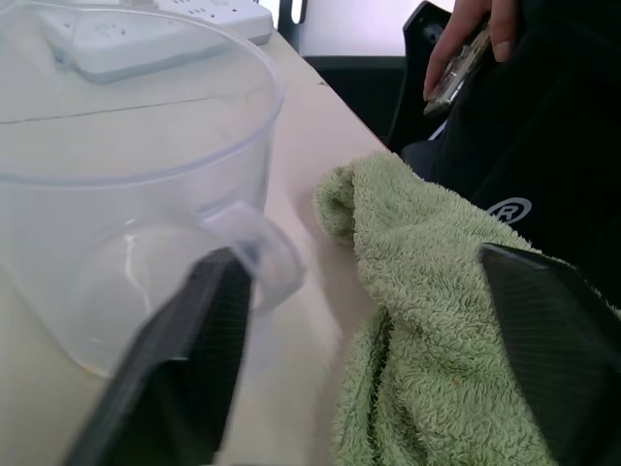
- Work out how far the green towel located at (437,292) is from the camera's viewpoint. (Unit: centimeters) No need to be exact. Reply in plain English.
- It's 14cm away.
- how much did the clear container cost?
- can't tell from the photo
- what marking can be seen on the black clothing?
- there's a white letter r inside an oval outline.
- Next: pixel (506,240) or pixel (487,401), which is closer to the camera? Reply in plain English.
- Closer: pixel (487,401)
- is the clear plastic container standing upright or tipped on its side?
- standing upright
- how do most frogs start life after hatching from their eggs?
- most frogs start out as tadpoles that swim in water.
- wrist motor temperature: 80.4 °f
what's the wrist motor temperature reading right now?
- the wrist motor is reading 80.4 °f.
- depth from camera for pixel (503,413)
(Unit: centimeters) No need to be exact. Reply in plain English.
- Pixel (503,413) sits about 12cm away.
